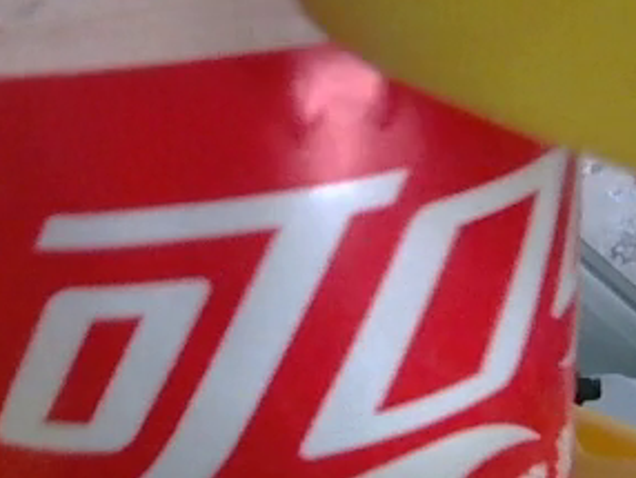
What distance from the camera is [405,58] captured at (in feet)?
0.142

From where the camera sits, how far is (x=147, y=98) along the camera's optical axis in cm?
4.5

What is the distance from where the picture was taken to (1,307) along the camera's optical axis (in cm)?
4.9

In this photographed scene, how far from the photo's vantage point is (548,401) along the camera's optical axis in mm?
63

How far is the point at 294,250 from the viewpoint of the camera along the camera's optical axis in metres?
0.048

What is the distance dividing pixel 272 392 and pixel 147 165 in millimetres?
15

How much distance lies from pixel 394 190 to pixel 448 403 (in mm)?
15

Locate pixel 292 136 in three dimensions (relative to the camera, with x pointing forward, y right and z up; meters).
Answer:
(0.046, -0.001, 0.005)

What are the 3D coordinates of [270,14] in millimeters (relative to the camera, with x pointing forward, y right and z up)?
(45, -2, 12)

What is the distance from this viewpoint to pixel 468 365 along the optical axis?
0.056m

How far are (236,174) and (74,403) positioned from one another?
0.017 meters

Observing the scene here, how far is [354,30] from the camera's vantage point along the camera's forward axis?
44mm

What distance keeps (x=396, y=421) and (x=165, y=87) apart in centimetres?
2.4

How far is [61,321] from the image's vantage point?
0.161 feet

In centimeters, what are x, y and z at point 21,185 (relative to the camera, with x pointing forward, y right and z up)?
(4.6, -1.6, 0.3)

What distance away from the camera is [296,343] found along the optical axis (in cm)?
5.0
